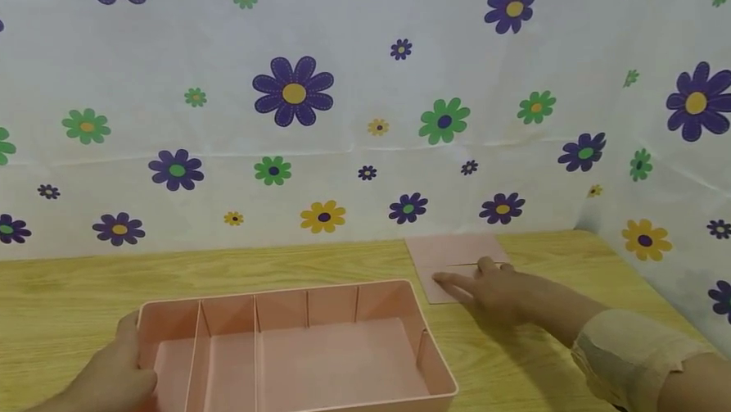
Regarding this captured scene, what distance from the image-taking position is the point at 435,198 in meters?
0.657

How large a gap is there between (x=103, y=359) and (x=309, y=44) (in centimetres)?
41.7

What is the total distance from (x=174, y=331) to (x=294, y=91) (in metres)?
0.347

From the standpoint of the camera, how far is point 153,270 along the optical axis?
1.907ft

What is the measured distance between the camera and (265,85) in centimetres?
49.5

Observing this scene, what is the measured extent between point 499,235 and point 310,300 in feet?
1.163

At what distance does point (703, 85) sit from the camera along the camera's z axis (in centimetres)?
51.9

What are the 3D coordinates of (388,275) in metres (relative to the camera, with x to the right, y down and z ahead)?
(0.032, 0.113, 0.620)

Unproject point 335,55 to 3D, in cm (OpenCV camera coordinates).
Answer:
(-3.6, -19.5, 48.9)

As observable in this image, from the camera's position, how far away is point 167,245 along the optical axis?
1.976 ft

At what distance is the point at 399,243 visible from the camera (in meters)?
0.678

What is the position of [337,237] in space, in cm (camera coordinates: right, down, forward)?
(-4.5, 5.5, 65.7)

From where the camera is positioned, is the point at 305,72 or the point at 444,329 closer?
the point at 305,72

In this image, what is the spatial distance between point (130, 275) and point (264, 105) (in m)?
0.337

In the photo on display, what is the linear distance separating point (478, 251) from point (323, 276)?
0.254 meters

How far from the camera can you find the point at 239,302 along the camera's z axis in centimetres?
47.3

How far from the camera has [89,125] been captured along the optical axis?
18.80 inches

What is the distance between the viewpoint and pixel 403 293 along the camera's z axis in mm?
520

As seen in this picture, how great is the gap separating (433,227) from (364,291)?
0.744ft
